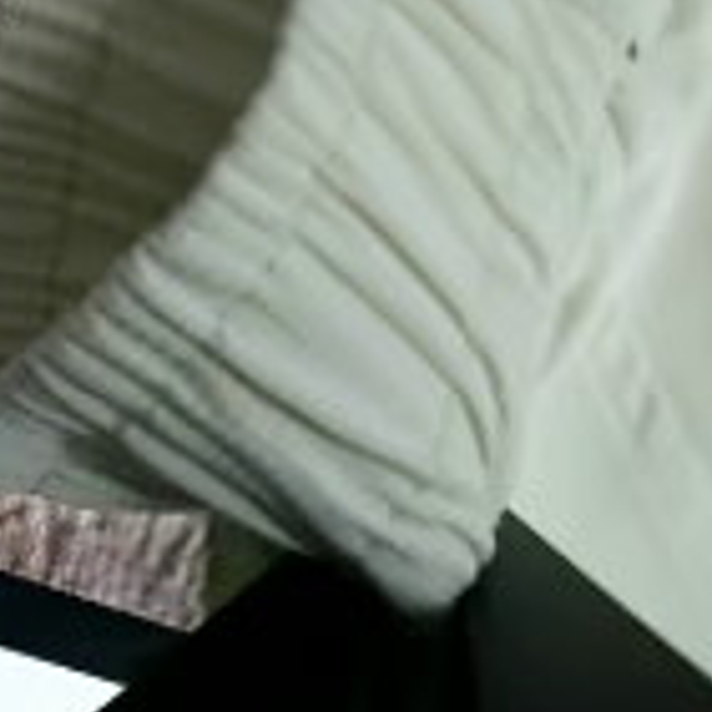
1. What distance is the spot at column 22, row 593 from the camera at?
20.0 centimetres.
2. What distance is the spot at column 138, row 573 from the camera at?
20.5 centimetres.
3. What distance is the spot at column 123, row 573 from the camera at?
20.5 centimetres.
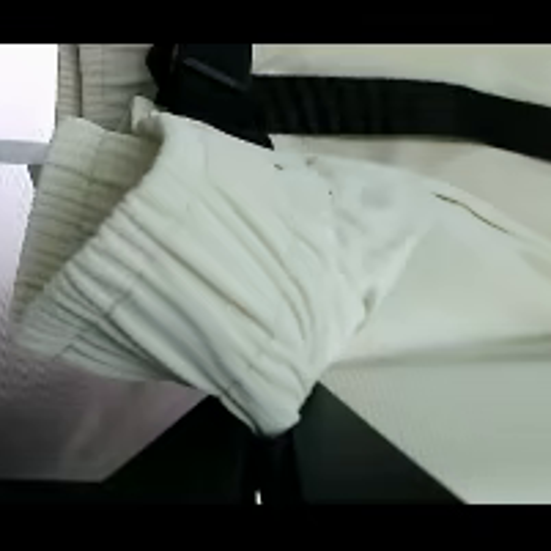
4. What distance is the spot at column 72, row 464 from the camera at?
34.8 centimetres.
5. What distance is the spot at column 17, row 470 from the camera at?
34.5 centimetres.
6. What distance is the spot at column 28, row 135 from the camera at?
29.4 centimetres.
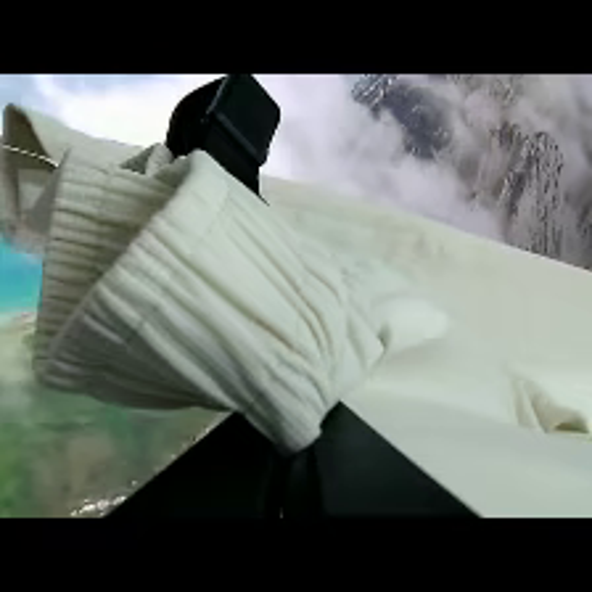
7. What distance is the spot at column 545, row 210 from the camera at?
57.9 centimetres.
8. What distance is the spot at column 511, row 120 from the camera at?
57.3 centimetres.
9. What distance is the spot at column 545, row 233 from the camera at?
57.8 centimetres.
